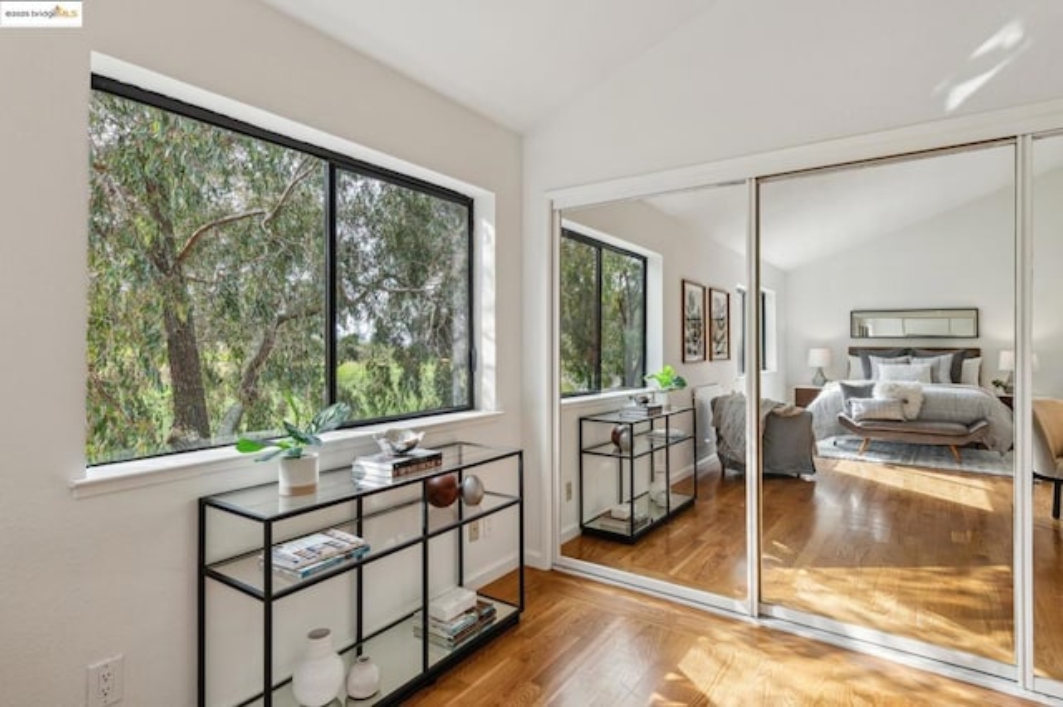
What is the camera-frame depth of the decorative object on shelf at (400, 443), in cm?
223.0
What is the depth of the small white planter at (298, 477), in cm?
184.1
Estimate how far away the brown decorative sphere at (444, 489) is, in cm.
235.9
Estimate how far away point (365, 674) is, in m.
1.956
